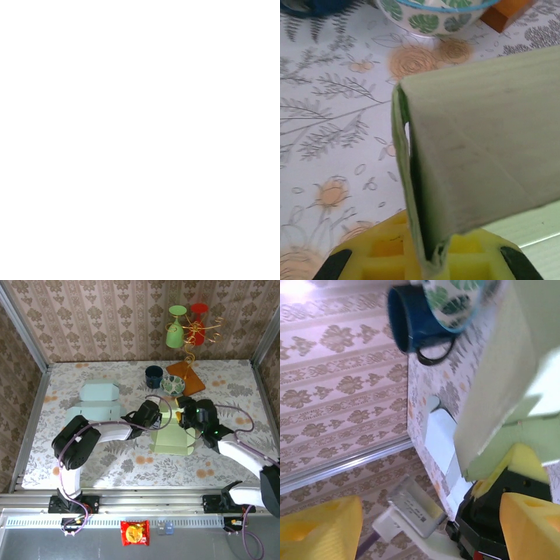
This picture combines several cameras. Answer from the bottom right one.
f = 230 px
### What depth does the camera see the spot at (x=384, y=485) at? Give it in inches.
33.1 inches.

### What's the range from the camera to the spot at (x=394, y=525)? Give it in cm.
16.9 centimetres.

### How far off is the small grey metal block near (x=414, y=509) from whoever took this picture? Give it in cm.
16.2 centimetres.

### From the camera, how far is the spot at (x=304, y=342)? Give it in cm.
46.9 centimetres.

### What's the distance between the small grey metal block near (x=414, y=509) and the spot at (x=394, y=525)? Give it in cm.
2.2 centimetres.

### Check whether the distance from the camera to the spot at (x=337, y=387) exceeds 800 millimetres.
No.

